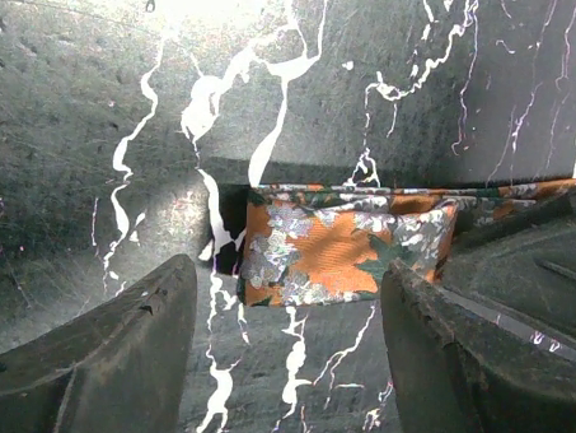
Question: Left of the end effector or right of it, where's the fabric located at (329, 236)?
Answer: right

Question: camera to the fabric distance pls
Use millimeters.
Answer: 176 millimetres

